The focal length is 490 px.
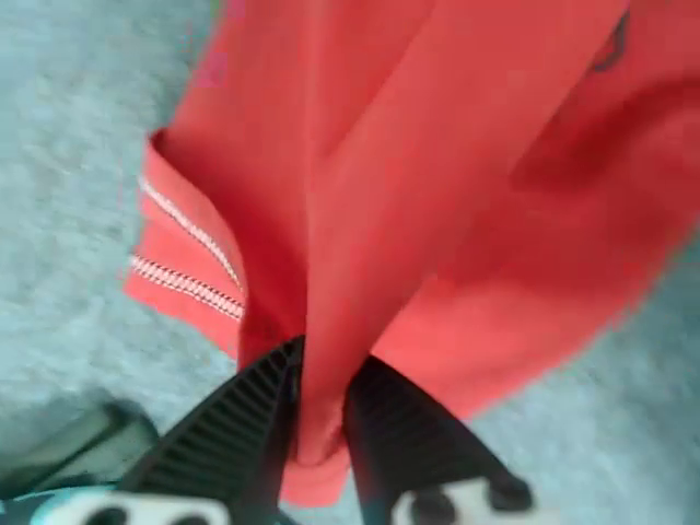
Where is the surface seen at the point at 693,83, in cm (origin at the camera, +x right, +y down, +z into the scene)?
(10.3, -5.4, 14.7)

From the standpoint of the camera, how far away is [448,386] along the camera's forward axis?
184 mm

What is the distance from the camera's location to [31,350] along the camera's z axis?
0.21 metres

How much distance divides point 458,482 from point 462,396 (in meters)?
0.11

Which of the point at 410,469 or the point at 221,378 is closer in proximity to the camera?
the point at 410,469

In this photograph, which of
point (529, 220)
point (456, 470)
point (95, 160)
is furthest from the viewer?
point (95, 160)

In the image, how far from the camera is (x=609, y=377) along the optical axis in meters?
0.20

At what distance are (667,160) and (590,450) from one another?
122 millimetres

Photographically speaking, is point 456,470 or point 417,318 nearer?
point 456,470

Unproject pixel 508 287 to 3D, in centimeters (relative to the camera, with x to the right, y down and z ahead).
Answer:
(5.5, 0.8, 16.9)

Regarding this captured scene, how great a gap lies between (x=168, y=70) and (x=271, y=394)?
12.5 centimetres

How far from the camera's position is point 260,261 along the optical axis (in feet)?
0.56

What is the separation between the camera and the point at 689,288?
181 millimetres

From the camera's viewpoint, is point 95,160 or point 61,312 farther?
point 61,312

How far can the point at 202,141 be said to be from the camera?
0.17 metres

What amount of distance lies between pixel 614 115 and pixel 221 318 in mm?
153

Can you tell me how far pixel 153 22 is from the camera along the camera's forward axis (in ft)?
0.55

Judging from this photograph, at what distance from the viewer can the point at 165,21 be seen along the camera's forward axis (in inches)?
6.62

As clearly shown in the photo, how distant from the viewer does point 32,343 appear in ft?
0.70

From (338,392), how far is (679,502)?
0.600 feet

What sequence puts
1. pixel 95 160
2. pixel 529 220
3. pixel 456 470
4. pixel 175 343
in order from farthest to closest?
pixel 175 343 > pixel 95 160 > pixel 529 220 > pixel 456 470

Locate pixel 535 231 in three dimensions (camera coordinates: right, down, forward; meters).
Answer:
(0.063, -0.011, 0.165)

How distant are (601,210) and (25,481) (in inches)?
9.66
